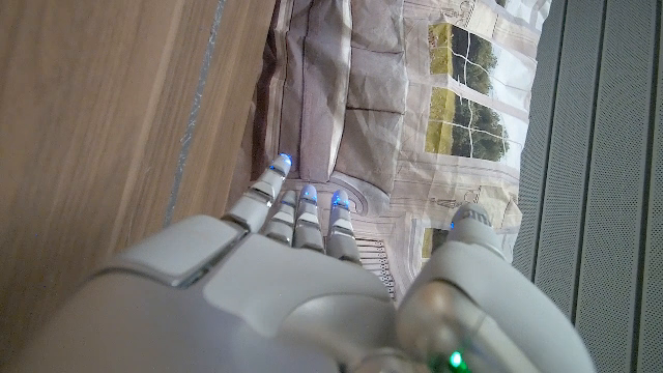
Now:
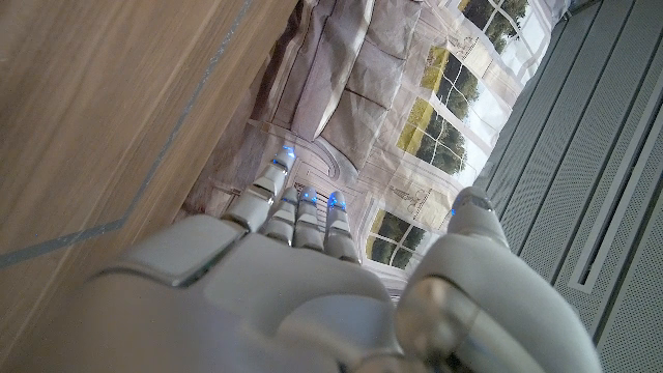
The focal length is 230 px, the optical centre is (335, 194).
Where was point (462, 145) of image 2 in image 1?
[498, 122]
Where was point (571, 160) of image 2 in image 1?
[607, 91]
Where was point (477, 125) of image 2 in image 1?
[504, 94]
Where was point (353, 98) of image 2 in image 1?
[360, 116]
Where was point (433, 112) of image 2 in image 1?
[455, 97]
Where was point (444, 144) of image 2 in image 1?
[479, 128]
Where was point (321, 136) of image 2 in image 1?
[336, 170]
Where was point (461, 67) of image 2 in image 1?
[469, 36]
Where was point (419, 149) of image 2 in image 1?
[452, 146]
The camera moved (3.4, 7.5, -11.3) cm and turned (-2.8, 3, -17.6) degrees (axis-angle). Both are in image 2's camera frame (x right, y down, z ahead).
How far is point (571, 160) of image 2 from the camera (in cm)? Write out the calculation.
Match in image 1: (607, 91)
Lens distortion: small, but non-square pixels can throw off triangulation
Depth ≈ 132.9 cm
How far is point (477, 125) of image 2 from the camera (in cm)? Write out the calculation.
Match in image 1: (504, 94)
Lens distortion: small, but non-square pixels can throw off triangulation
Depth ≈ 82.5 cm
